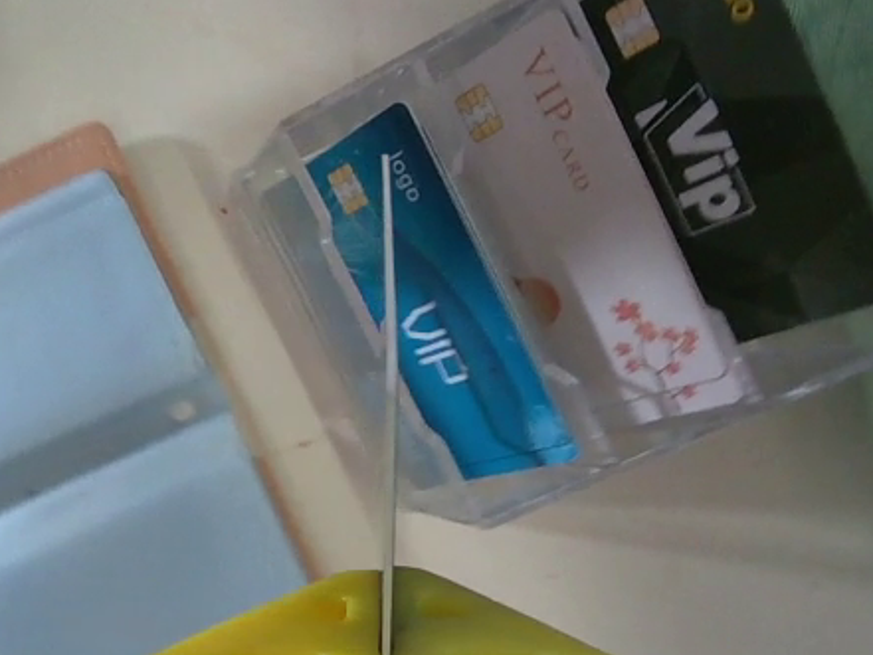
**The blue credit card at pixel (468, 371) from the dark card at pixel (715, 93), distance (meters)? Answer in a sentence.**
I'd say 0.079 metres.

**How long is the blue credit card at pixel (468, 371) physically (meters)? Answer in a sentence.**
It measures roughly 0.088 metres.

**Between the dark card at pixel (715, 93) and the blue credit card at pixel (468, 371), which is further from where the shot was taken? Answer in a sentence.**
The blue credit card is the more distant one.

